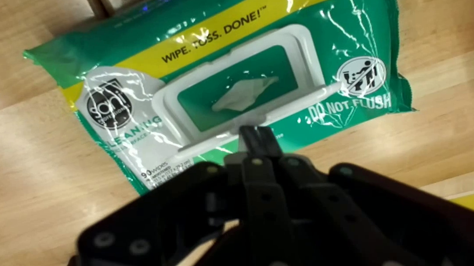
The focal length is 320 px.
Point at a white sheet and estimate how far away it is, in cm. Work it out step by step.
Position in the image: (246, 94)
Edge pixels: (235, 82), (254, 103)
Apparent size = √((254 − 235)² + (103 − 82)²) = 28 px
True size ≈ 1.9 cm
Depth = focal length × true size ÷ apparent size = 320 × 1.9 ÷ 28 = 21.7 cm
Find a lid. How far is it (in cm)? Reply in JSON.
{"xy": [288, 108], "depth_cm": 20.7}
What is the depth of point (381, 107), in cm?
22.6
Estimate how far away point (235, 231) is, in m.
0.093
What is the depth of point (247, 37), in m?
0.196
